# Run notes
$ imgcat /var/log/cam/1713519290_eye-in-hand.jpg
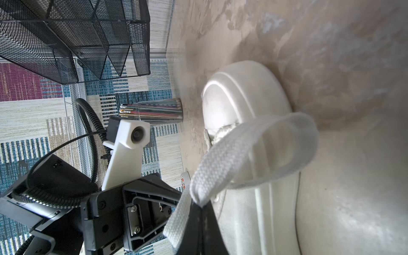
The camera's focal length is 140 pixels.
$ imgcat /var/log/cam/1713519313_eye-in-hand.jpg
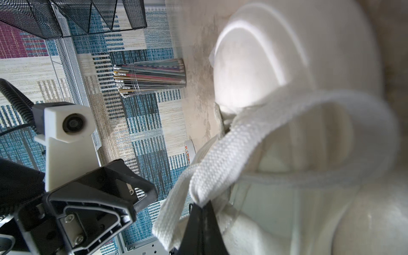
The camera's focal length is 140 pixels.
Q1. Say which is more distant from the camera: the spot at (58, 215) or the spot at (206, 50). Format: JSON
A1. {"value": "spot at (206, 50)"}

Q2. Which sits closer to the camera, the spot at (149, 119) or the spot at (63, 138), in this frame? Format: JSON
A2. {"value": "spot at (63, 138)"}

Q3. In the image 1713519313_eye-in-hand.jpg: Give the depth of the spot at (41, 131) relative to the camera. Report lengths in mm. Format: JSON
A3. {"value_mm": 142}

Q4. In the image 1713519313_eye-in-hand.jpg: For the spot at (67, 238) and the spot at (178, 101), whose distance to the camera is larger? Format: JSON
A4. {"value": "spot at (178, 101)"}

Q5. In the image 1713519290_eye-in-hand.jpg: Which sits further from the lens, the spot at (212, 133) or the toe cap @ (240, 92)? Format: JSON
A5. {"value": "spot at (212, 133)"}

